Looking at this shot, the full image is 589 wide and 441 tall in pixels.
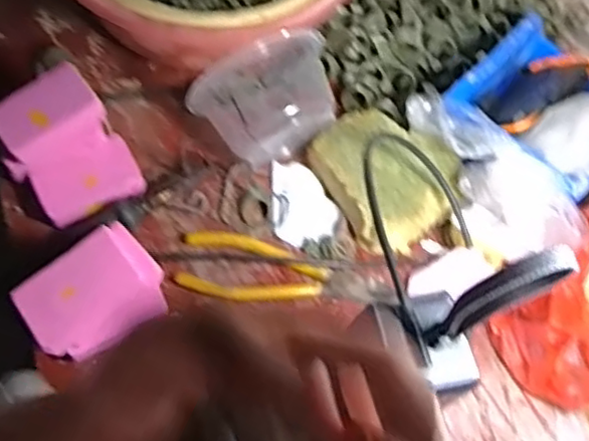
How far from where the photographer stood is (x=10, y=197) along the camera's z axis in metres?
0.491

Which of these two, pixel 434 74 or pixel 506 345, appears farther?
pixel 434 74

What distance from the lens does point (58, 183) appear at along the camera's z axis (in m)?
0.471

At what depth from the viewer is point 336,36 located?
0.596 meters

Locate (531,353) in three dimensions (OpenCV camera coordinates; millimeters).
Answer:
(170, 94, 477)

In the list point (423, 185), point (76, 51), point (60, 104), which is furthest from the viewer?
point (76, 51)

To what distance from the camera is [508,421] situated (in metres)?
0.478

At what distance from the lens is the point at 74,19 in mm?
593

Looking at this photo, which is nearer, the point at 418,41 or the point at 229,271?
the point at 229,271

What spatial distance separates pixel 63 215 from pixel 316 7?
0.851 feet

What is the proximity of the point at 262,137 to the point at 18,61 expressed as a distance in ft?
0.814

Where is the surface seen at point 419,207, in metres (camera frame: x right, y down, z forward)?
(0.095, -0.011, 0.495)

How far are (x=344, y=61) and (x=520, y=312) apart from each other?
263 millimetres

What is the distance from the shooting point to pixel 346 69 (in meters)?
0.581

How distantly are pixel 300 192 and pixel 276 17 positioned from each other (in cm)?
14.1

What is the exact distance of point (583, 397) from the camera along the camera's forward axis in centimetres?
45.6

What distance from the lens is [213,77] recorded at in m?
0.474

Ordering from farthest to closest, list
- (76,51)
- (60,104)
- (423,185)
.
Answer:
1. (76,51)
2. (423,185)
3. (60,104)

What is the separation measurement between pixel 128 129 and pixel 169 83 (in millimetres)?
62

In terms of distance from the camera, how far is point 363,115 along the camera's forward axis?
1.740ft

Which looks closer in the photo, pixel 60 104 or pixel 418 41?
pixel 60 104

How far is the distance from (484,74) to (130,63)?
0.308 m

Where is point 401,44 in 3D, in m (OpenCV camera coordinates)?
(0.099, -0.162, 0.590)
